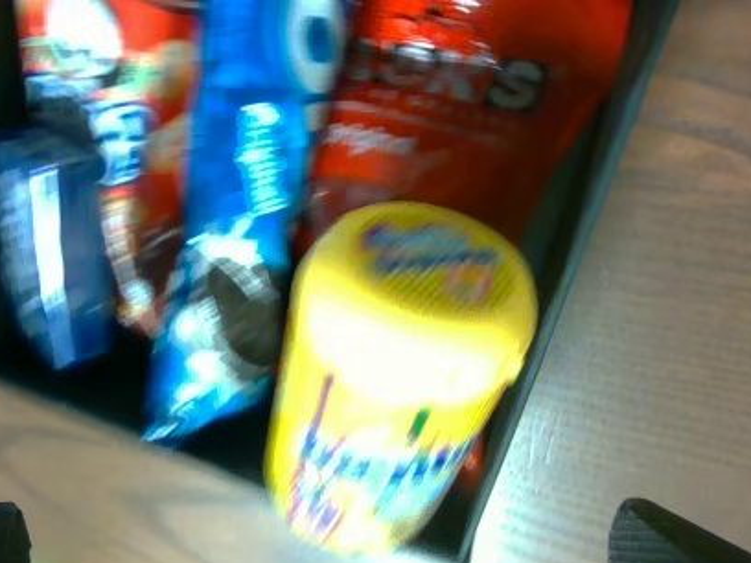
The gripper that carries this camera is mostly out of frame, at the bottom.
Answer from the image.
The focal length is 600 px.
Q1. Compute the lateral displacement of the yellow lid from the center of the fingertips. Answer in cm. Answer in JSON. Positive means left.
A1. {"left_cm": -2.1}

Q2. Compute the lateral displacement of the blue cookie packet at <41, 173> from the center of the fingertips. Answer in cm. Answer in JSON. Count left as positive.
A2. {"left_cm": 8.4}

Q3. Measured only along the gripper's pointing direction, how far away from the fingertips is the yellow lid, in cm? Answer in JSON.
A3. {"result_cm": 4.6}

